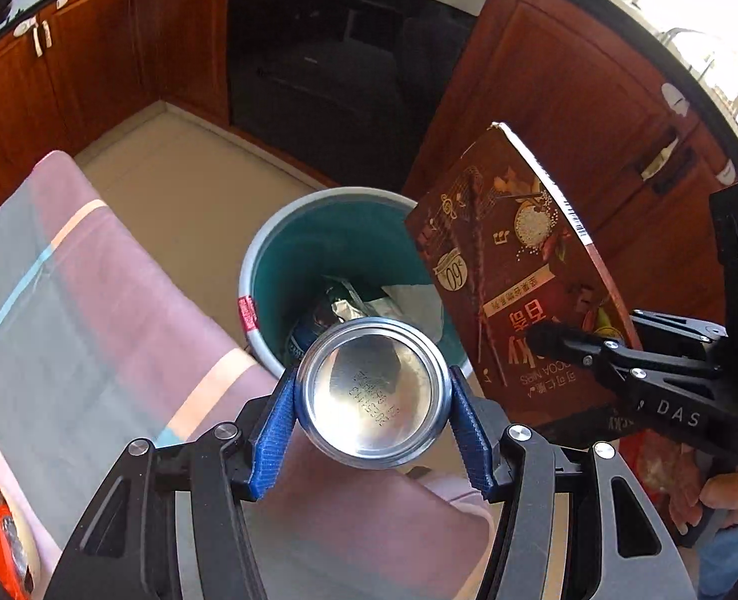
The bin at [260, 252] lies at a distance from the point at [150, 110] of about 122 cm.
The camera is separated from the bin at [260, 252] by 27 cm.
In camera coordinates, the point at [150, 110] has a depth of 84 cm.
Measured from the camera, the farther of the point at [353, 425] and the point at [540, 371] is the point at [540, 371].
